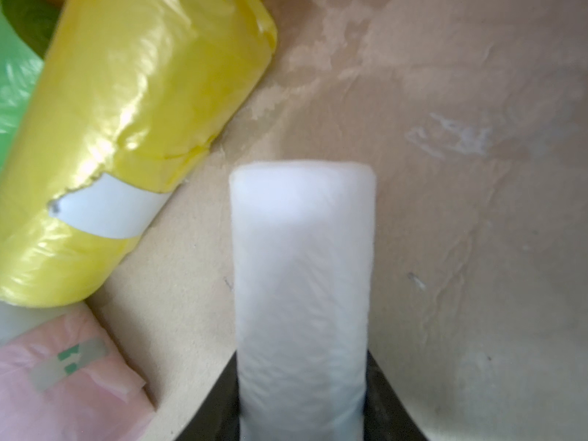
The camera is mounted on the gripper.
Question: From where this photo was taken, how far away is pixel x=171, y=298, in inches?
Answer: 5.1 in

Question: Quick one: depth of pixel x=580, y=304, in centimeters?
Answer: 7.6 cm

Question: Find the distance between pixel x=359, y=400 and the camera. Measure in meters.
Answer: 0.074 m

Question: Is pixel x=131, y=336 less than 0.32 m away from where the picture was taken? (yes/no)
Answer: yes

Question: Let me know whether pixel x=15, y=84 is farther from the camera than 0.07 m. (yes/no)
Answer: yes

